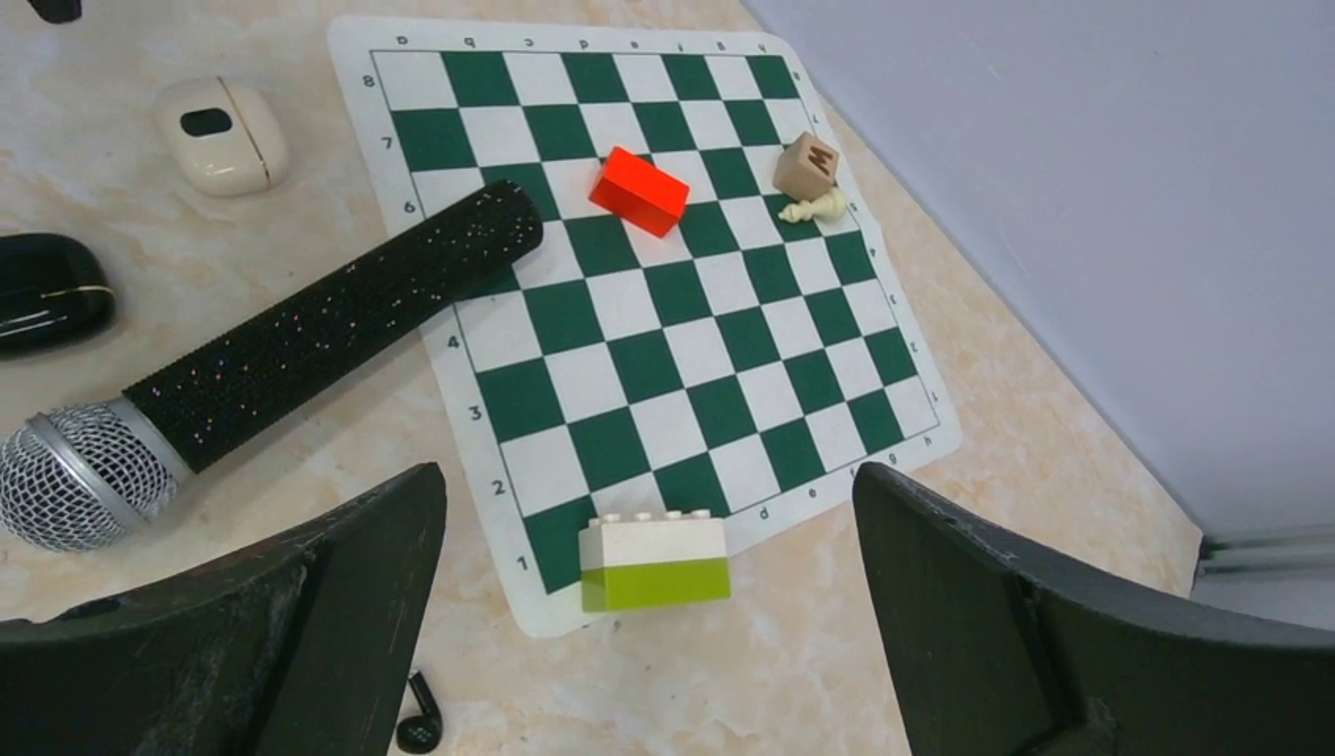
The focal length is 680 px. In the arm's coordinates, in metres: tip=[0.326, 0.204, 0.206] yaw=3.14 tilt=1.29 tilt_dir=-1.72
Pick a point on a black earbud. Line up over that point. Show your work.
Black earbud: at (424, 725)
Spot straight below the gripper: (464, 571)
Offset right in the picture ≈ -0.010 m
Offset up in the picture ≈ -0.062 m
Picture right, in the arm's axes = (cos(yaw), sin(yaw)) = (cos(3.14), sin(3.14)) = (-1.000, 0.002)
Picture up, in the arm's axes = (-sin(yaw), cos(yaw)) = (-0.002, -1.000)
Move = offset right * picture right + offset up * picture up = -0.010 * (-1.000, 0.002) + (-0.062) * (-0.002, -1.000) = (0.010, 0.062) m
Target = tip + move = (0.326, 0.204) + (0.010, 0.062) = (0.336, 0.266) m
Distance to move = sqrt(0.010^2 + 0.062^2) = 0.063 m
Already lined up (within 0.02 m)? 0.063 >= 0.02, so no
